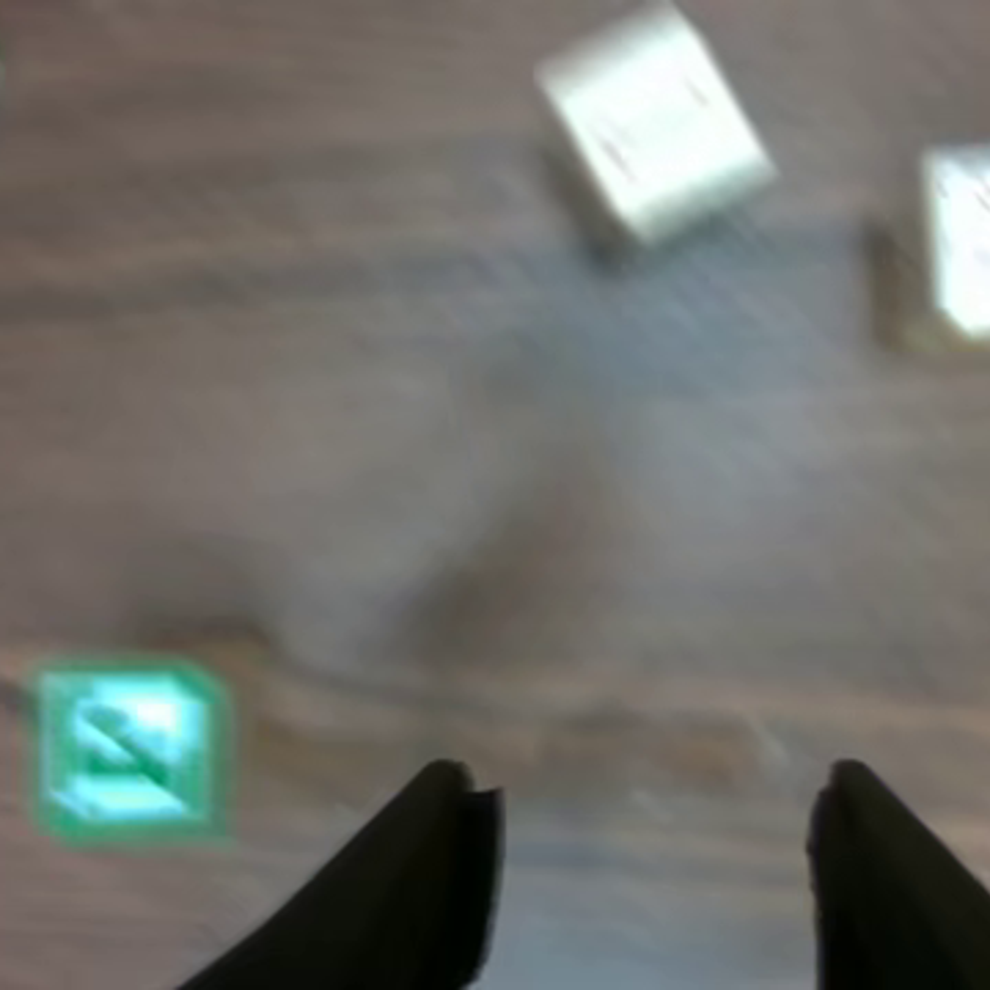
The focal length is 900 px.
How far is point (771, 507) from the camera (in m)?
0.191
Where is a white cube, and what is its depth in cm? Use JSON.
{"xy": [672, 160], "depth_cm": 15.9}
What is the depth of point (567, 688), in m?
0.189
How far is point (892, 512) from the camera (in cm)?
19.2
